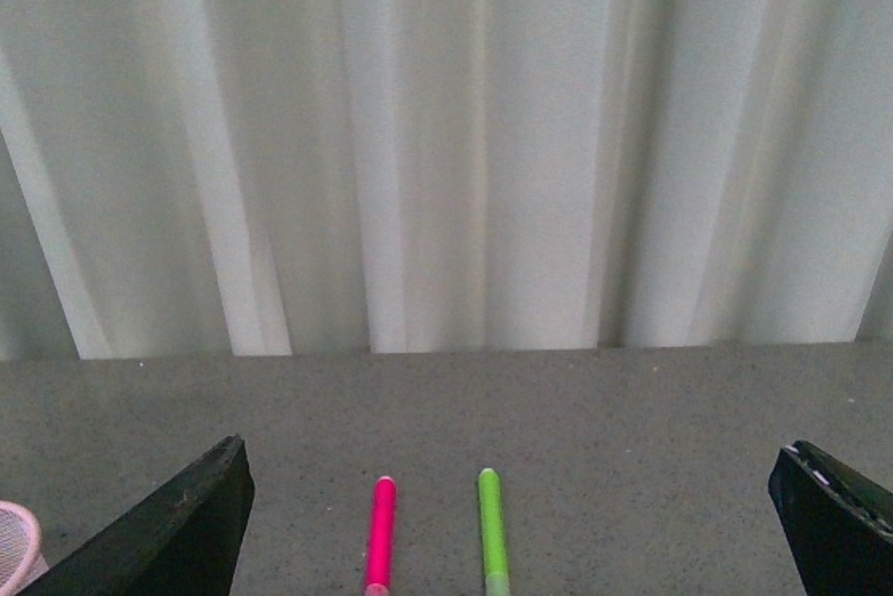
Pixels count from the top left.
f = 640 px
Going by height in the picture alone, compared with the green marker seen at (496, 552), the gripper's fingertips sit higher.
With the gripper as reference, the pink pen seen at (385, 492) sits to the left.
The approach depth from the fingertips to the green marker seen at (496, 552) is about 8.3 inches.
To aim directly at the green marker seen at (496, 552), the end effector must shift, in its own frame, down.
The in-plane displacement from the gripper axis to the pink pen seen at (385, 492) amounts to 2.2 inches to the left and 11.1 inches down.
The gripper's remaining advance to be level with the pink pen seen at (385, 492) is 10.6 inches.
